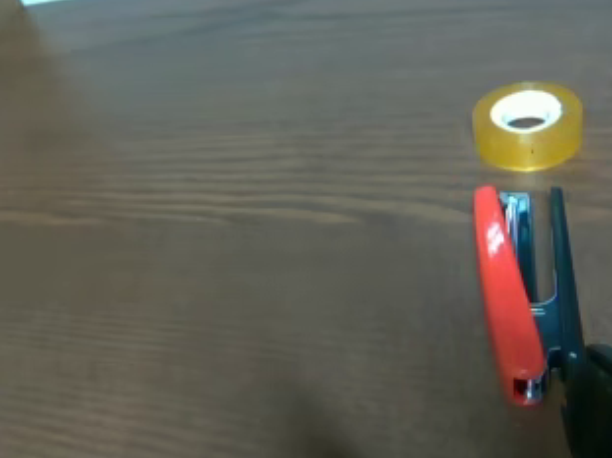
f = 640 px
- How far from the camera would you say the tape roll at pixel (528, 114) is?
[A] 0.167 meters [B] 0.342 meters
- B
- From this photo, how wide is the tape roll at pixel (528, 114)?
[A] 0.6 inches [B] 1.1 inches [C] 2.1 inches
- C
